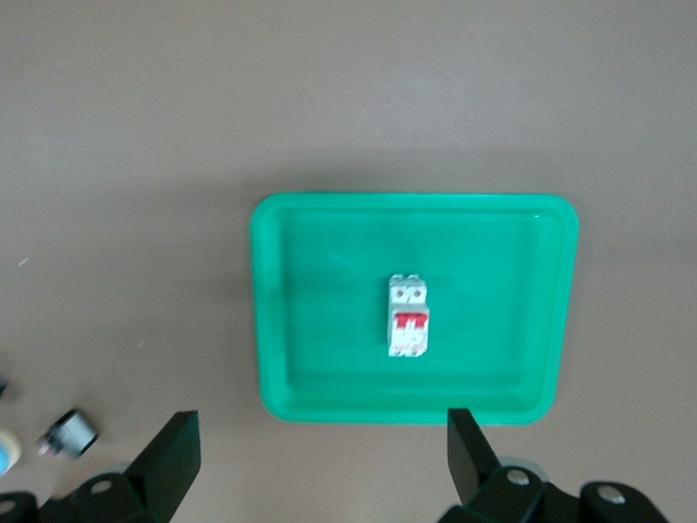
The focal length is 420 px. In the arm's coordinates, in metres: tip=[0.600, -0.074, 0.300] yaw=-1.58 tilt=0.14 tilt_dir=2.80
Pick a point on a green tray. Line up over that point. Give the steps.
Green tray: at (492, 255)
Going straight down, the gripper lands at: (351, 248)
Error right in the picture ~ 0.154 m
Error up in the picture ~ -0.010 m
Picture right, in the arm's axes = (cos(yaw), sin(yaw)) = (cos(-1.58), sin(-1.58)) = (-0.009, -1.000)
Picture up, in the arm's axes = (-sin(yaw), cos(yaw)) = (1.000, -0.009)
Move = error right * picture right + error up * picture up = 0.154 * (-0.009, -1.000) + (-0.010) * (1.000, -0.009) = (-0.011, -0.154) m
New position = tip + move = (0.600, -0.074) + (-0.011, -0.154) = (0.589, -0.228) m
Length of the move = sqrt((-0.011)**2 + (-0.154)**2) = 0.154 m
Lined up to begin with (within 0.02 m)? 0.154 >= 0.02, so no
